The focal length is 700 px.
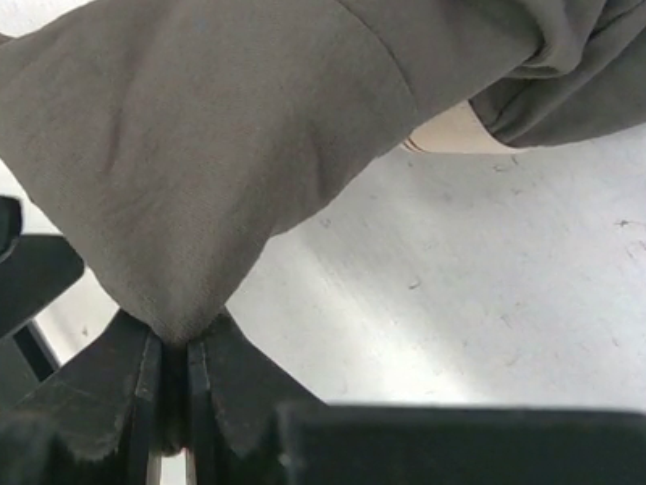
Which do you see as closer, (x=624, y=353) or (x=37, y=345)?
(x=624, y=353)

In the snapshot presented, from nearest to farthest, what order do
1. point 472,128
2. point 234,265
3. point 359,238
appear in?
1. point 234,265
2. point 472,128
3. point 359,238

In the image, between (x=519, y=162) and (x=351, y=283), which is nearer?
(x=519, y=162)

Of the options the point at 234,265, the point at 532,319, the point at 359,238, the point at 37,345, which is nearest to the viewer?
the point at 234,265

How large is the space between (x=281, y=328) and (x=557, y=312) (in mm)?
107

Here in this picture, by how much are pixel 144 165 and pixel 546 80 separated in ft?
0.382

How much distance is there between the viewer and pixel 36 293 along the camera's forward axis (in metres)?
0.223

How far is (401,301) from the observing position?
0.258 meters

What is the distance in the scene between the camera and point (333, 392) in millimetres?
288

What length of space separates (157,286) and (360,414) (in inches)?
3.57

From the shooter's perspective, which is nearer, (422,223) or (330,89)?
(330,89)

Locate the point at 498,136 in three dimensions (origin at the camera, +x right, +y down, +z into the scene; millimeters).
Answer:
(48, -30, 211)

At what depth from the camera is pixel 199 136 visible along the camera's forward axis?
129 mm

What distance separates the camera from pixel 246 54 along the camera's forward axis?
0.134 meters

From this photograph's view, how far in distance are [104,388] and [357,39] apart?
8.3cm

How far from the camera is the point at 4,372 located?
0.424 meters

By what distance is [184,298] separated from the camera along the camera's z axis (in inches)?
4.75

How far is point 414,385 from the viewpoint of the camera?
26.8cm

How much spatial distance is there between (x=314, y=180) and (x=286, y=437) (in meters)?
0.100

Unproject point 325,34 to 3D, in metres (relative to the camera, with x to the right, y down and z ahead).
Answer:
(0.000, -0.039, 0.134)

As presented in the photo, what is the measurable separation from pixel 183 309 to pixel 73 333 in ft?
0.907

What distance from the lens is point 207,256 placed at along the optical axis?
0.406 feet

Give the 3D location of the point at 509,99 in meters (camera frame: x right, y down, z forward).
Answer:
(0.050, -0.040, 0.206)
